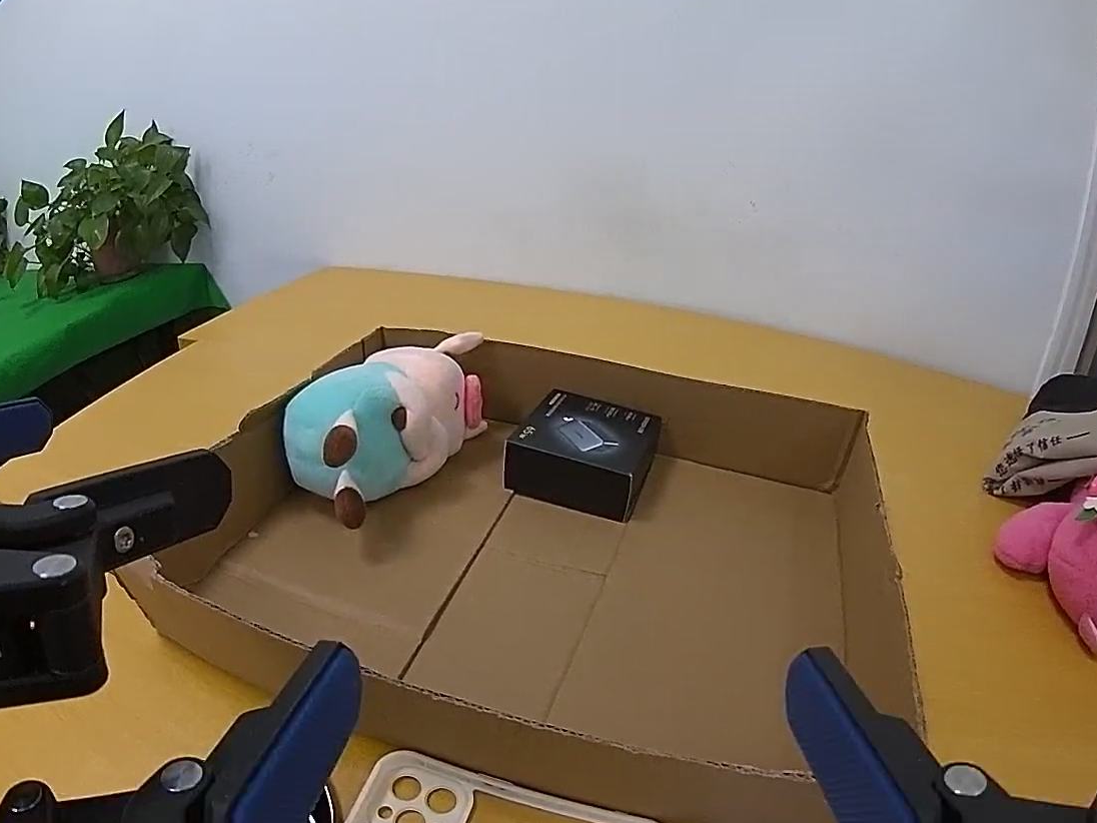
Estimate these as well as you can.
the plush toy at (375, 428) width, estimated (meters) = 0.10
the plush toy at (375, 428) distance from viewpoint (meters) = 0.41
